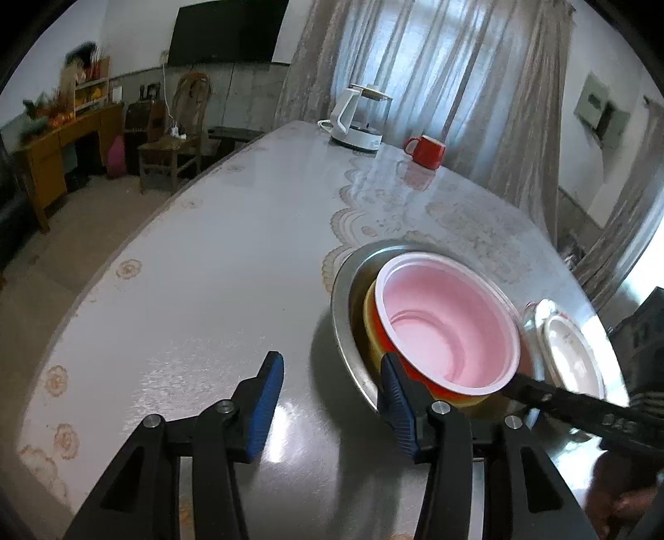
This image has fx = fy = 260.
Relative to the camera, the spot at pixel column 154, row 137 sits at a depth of 148.3 cm.
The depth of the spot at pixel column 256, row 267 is 21.7 cm.
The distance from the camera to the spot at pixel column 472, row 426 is 6.5 cm.
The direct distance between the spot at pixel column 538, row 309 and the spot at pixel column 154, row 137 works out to 252.2 cm.
